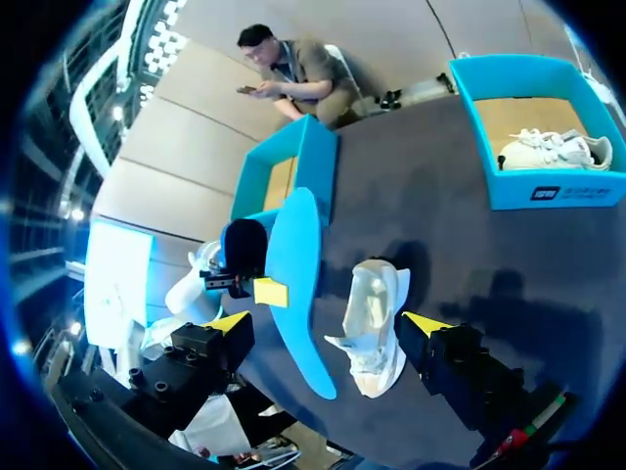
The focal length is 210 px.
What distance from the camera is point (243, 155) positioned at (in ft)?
7.23

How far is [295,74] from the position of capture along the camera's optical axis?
908 mm

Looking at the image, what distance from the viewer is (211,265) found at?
0.31m

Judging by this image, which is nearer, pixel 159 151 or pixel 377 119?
pixel 377 119

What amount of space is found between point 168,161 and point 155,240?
846 millimetres

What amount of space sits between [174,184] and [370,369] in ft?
7.34

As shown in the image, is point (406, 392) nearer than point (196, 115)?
Yes

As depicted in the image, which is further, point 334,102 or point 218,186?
point 218,186

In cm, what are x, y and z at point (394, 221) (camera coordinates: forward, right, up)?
(43.8, 14.9, 4.2)

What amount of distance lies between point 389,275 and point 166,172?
2.24 meters

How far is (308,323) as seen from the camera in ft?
0.59

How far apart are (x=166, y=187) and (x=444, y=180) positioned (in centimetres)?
222.5

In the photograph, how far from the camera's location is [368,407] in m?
0.36

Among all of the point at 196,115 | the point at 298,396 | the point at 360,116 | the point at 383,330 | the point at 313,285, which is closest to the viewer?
the point at 313,285

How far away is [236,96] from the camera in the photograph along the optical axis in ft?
6.11

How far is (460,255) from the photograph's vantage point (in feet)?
1.09

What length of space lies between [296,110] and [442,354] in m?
1.48

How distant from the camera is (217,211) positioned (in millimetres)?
2006

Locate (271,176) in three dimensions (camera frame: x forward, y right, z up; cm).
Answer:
(82.5, -23.6, 27.2)

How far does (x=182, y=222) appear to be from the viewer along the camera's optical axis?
1657 millimetres

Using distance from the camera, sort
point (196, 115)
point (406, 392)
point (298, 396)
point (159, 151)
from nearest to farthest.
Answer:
point (406, 392) → point (298, 396) → point (159, 151) → point (196, 115)

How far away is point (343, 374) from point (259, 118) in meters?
2.75

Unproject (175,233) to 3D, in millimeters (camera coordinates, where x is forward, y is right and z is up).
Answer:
(1566, -1430, 69)
